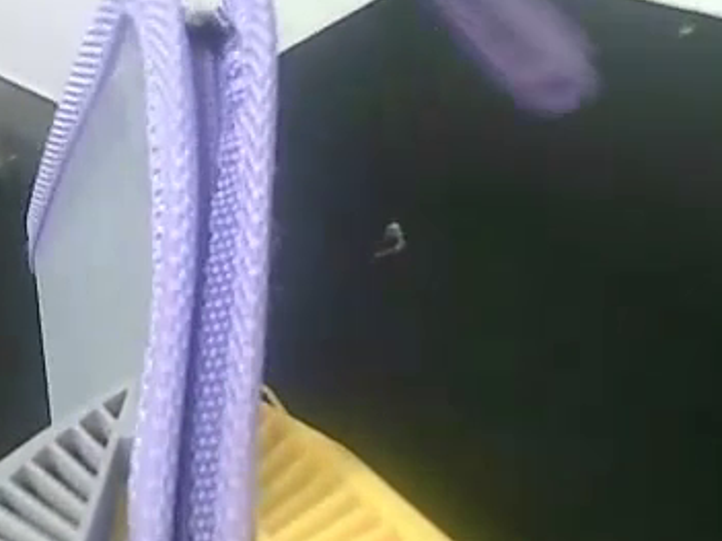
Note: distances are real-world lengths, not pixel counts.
Measured point to point, the spot at (x=260, y=264) and the spot at (x=260, y=93) are 2 cm apart.
Measured point to point, the spot at (x=212, y=467) and the spot at (x=212, y=303) are 2 cm apart.
Measured point to point, the spot at (x=251, y=145) and the spot at (x=210, y=391) are 3 cm apart.
The picture puts the spot at (x=212, y=467) at a depth of 10 cm.
The spot at (x=260, y=93) has a depth from the camera of 11 cm.
